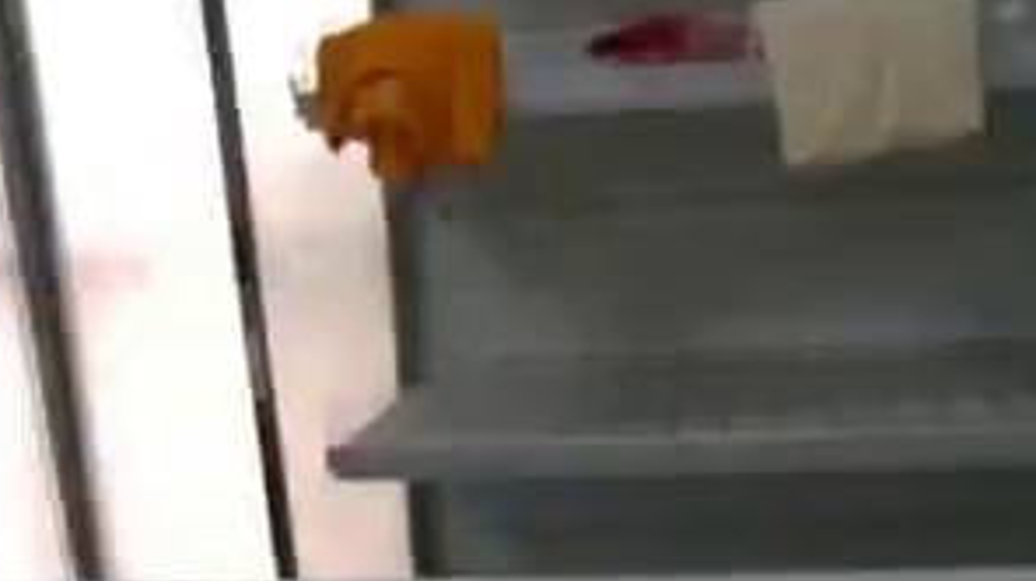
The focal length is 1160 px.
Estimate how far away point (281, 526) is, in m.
1.143
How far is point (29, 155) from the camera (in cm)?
182.1
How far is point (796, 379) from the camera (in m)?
1.364
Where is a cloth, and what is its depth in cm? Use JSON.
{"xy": [873, 47], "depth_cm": 107.1}
